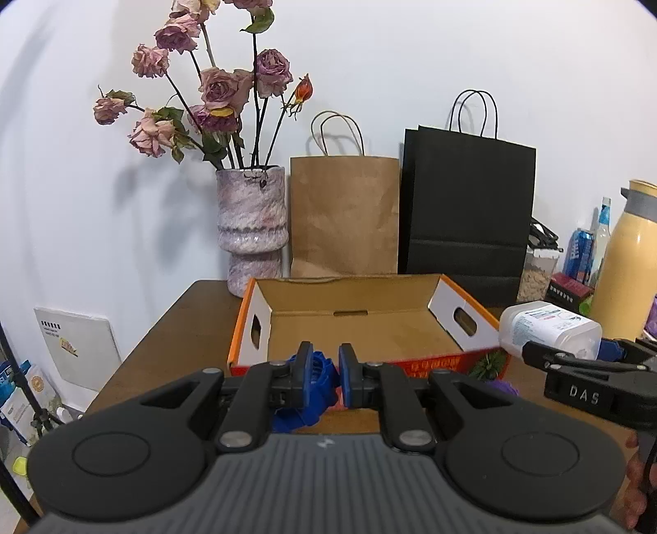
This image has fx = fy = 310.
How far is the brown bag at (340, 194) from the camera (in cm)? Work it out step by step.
True size ≈ 20.6 cm
Edges: (290, 194), (398, 194)
Size in pixels = 398 - 290 = 108 px
Distance = focal length * true size / size in pixels = 310 * 20.6 / 108 = 59.1 cm
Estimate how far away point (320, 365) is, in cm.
13.0
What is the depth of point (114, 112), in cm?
40.2
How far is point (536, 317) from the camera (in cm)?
22.0
